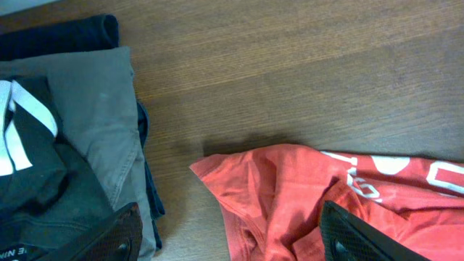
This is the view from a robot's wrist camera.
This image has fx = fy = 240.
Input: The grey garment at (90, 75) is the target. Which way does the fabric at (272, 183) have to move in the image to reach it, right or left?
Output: Left.
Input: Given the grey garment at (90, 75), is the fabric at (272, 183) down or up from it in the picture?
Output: Down.
